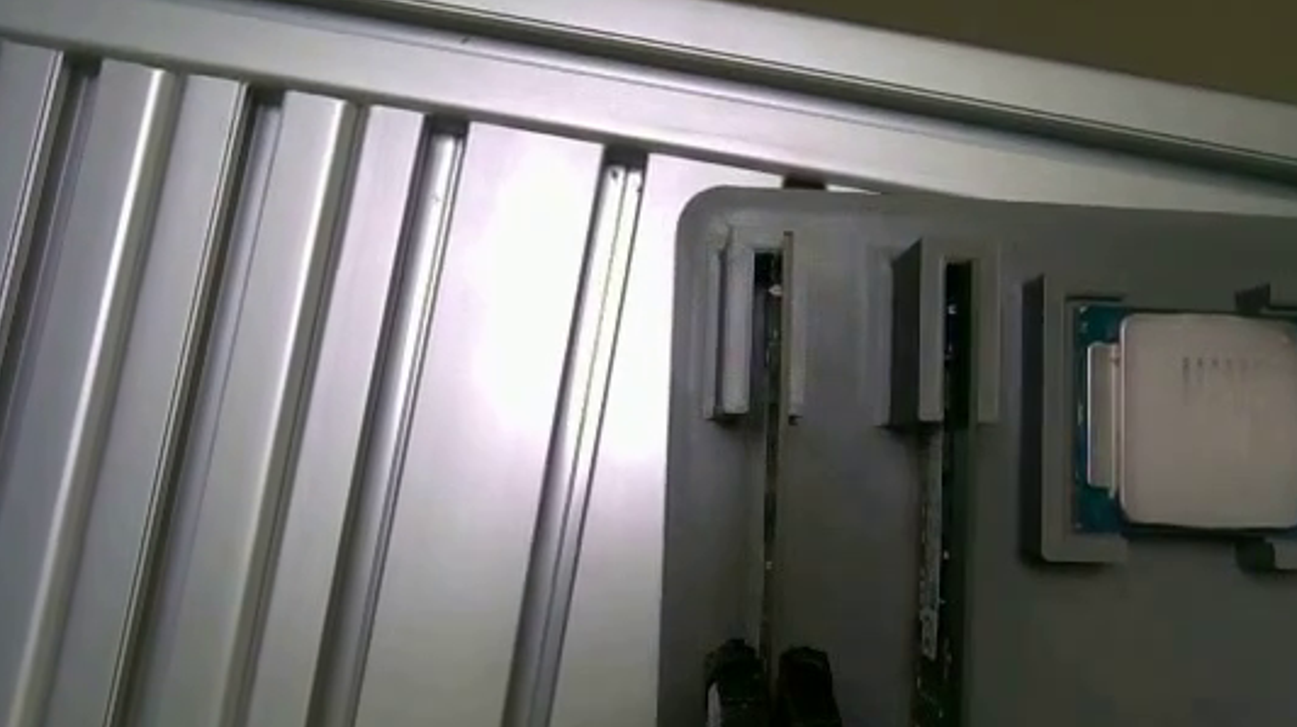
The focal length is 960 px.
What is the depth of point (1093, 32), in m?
1.14
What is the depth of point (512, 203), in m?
0.21
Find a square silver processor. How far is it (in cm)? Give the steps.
Pixel: (1208, 404)
Edges: (1206, 314), (1206, 528)
Apparent span = 528 - 314 = 214 px
Real span ≈ 4.4 cm
Distance from the camera = focal length * real span / apparent span = 960 * 4.4 / 214 = 19.7 cm
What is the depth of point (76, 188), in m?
0.21
